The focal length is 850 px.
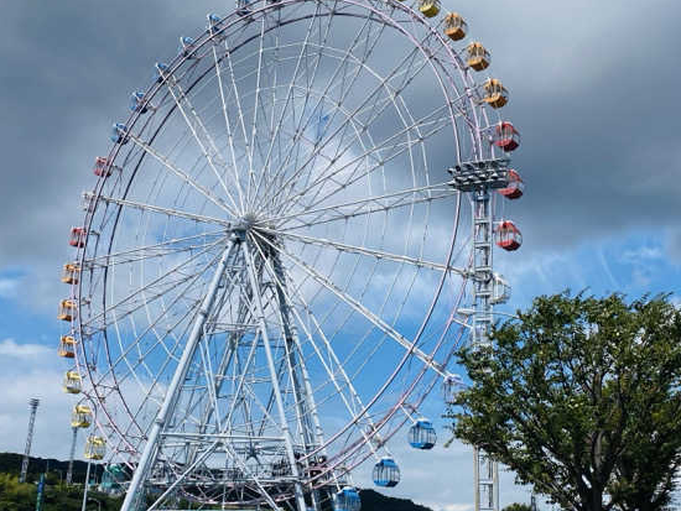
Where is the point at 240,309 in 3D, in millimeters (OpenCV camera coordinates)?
(-5006, 2737, 43056)

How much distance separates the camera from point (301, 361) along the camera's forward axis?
40760 mm

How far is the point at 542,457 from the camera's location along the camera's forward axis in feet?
82.6

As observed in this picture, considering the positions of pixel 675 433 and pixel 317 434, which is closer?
pixel 675 433

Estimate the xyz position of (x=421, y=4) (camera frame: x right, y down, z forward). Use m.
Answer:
(3.86, -11.95, 40.20)

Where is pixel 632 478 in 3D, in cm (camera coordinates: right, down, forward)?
(985, 753, 2865)

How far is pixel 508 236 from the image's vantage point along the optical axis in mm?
37083

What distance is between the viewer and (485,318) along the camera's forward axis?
35835 mm

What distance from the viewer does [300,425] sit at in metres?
41.1

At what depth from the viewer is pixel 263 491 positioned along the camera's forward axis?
40199 millimetres

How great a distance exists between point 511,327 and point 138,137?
98.9ft

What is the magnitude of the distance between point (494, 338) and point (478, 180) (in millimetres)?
12656

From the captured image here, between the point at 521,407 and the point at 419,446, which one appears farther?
the point at 419,446

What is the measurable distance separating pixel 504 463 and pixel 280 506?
18451 mm

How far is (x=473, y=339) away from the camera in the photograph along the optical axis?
115 ft

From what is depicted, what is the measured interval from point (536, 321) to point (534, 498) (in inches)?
276

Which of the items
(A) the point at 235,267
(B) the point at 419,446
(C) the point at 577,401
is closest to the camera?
(C) the point at 577,401

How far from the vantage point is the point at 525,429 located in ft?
81.4

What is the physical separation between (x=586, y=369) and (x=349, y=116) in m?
18.9

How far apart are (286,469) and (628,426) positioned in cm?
2015

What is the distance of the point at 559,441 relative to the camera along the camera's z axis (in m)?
23.9

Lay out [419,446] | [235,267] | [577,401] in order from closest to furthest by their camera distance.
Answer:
[577,401] → [419,446] → [235,267]

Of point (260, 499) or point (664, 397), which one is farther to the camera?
point (260, 499)
